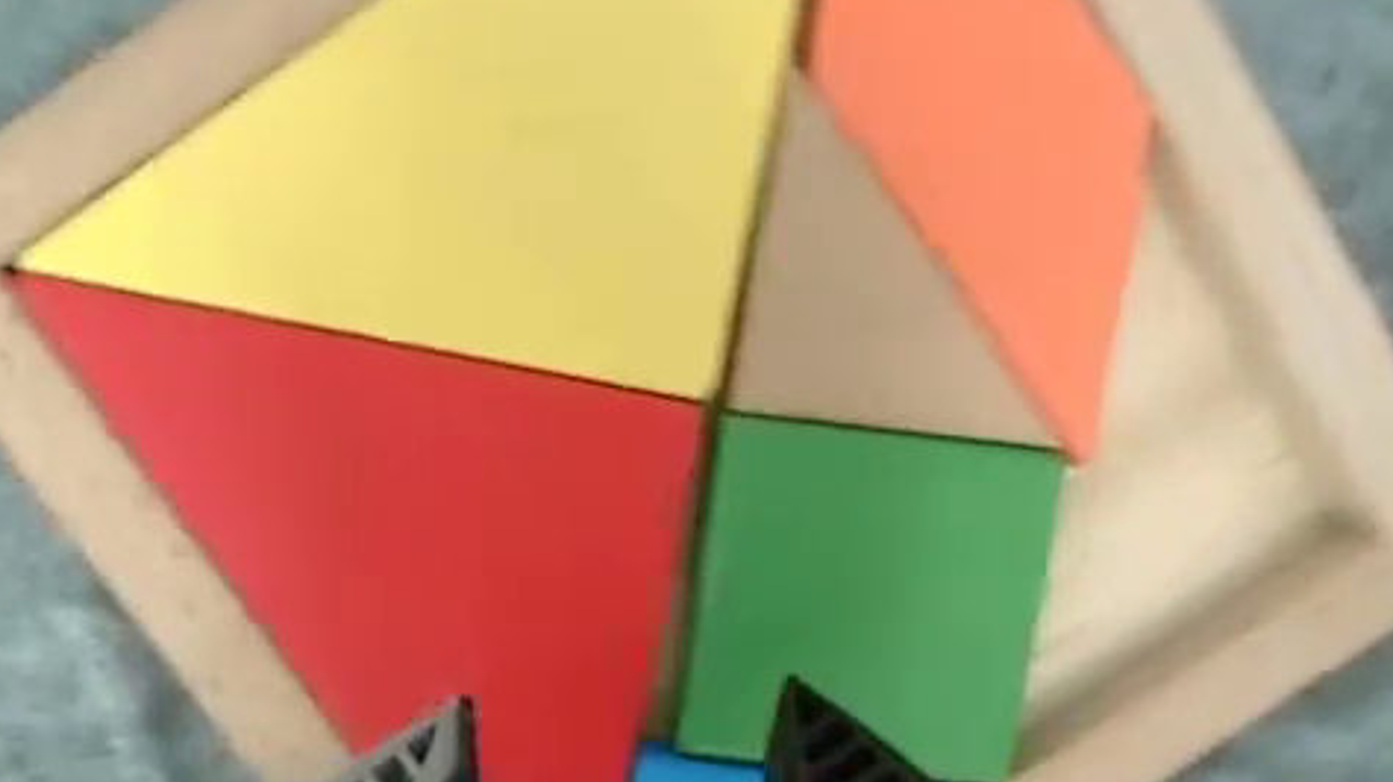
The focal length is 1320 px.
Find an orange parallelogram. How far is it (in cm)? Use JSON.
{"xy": [977, 110], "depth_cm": 13.1}
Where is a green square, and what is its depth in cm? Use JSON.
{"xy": [888, 592], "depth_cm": 13.8}
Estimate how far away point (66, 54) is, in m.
0.136
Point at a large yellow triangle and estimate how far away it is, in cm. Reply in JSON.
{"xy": [480, 136], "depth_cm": 13.0}
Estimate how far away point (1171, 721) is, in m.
0.142
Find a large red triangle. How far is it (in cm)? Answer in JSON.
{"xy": [374, 501], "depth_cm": 13.5}
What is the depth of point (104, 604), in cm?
14.4
